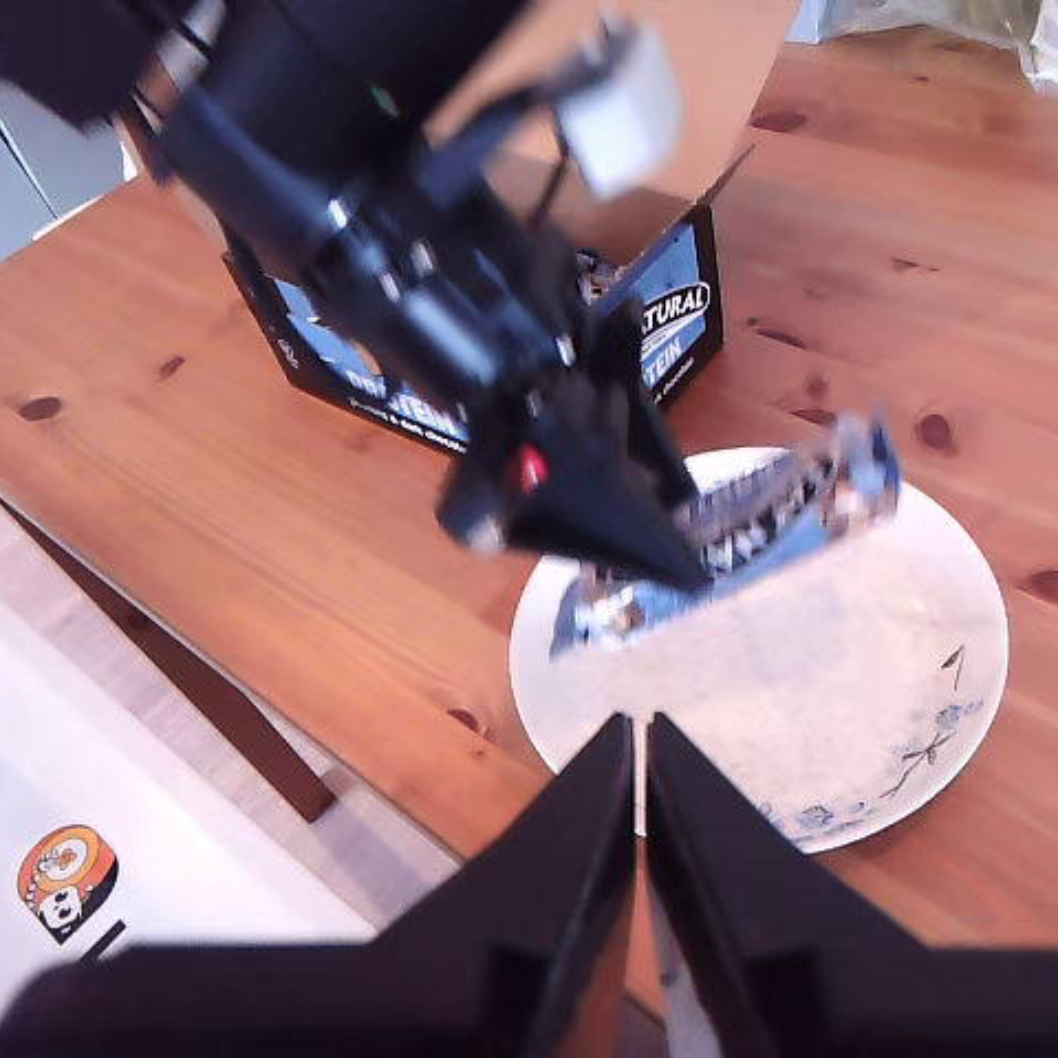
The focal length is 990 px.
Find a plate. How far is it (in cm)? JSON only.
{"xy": [836, 684], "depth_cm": 40.5}
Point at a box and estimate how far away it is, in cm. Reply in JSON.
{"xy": [322, 364], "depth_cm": 55.7}
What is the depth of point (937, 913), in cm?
35.0
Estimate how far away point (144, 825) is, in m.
0.41
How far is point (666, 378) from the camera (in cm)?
52.7
